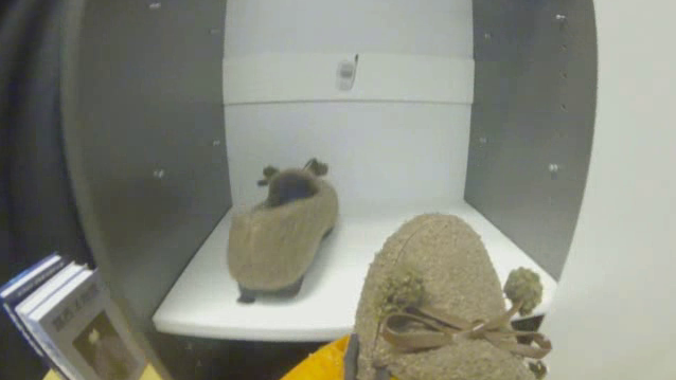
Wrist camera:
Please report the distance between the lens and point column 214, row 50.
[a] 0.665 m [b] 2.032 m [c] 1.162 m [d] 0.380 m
d
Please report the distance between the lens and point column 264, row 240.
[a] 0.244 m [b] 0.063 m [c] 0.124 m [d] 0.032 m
a
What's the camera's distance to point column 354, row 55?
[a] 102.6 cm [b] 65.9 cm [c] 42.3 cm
c
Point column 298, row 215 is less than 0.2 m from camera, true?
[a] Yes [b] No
b
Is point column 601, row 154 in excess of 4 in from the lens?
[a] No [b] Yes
b
